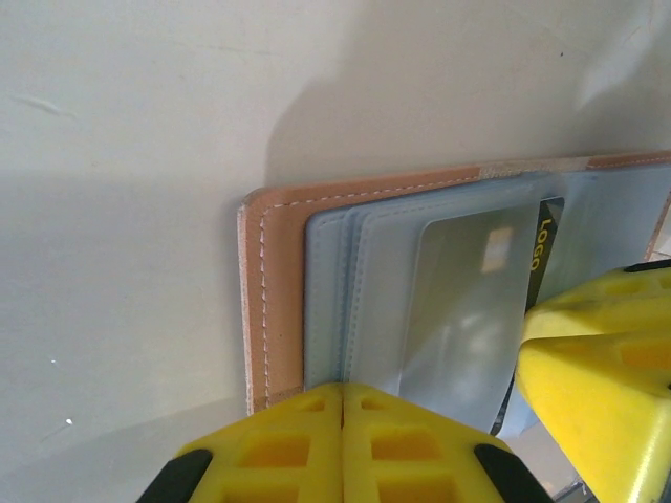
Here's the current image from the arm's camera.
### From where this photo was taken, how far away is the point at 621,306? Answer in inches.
4.3 inches

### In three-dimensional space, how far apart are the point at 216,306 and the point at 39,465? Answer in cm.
4.1 centimeters

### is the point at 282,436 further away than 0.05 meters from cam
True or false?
true

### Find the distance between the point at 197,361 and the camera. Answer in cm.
8.1 centimeters

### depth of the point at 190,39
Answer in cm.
6.0 centimeters

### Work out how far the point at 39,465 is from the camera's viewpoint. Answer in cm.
7.2 centimeters

